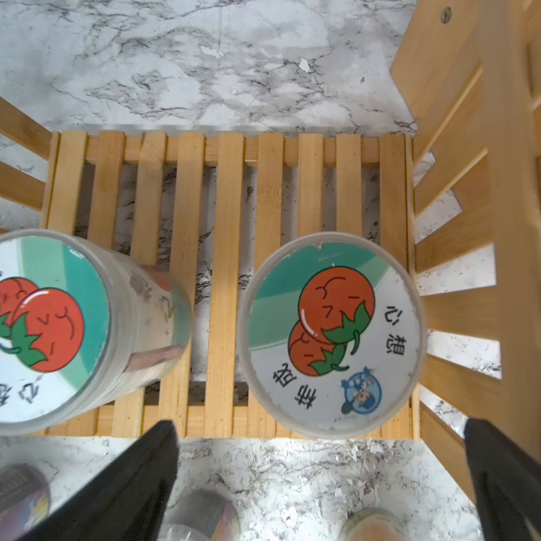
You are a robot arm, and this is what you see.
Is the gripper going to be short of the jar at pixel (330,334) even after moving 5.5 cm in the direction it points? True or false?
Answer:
False
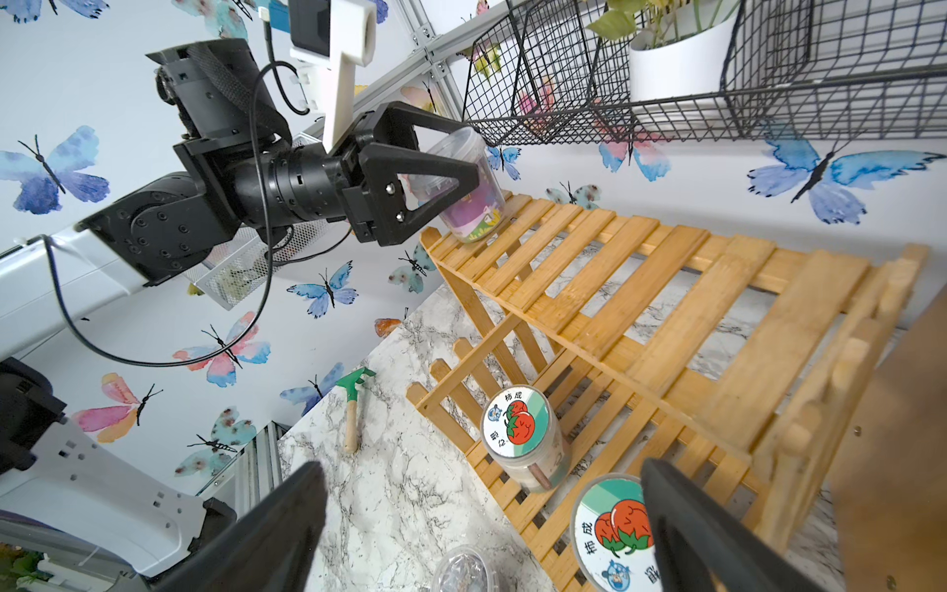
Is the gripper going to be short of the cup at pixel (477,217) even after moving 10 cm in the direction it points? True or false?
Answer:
True
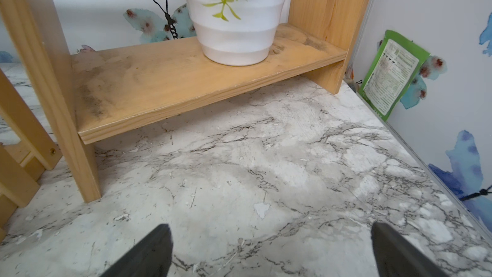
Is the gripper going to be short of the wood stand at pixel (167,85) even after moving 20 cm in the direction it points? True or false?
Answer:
False
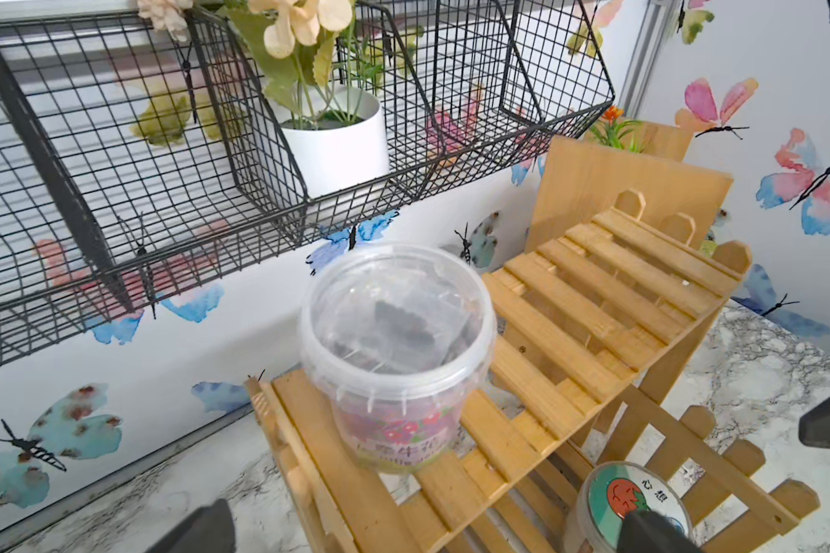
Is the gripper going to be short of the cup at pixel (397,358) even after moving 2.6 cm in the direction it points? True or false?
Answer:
True
